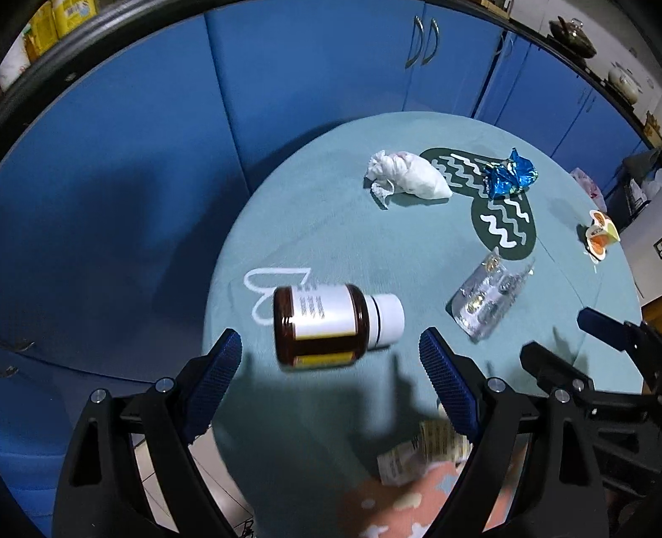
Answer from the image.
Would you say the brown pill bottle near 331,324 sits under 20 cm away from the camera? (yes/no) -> Yes.
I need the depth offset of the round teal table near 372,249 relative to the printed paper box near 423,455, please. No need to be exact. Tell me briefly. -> 7 cm farther.
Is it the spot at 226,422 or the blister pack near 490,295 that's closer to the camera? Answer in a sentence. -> It's the spot at 226,422.
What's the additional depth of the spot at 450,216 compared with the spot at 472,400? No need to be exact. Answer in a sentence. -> The spot at 450,216 is 14 cm farther back.
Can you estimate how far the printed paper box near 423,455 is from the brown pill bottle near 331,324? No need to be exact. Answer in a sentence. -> It comes to 10 cm.
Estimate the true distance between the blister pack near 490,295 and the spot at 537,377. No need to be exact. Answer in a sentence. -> They're about 7 cm apart.
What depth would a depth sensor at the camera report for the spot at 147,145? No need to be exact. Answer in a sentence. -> The spot at 147,145 sits about 16 cm away.
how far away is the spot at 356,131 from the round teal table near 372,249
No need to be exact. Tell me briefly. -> Around 15 cm, point to point.
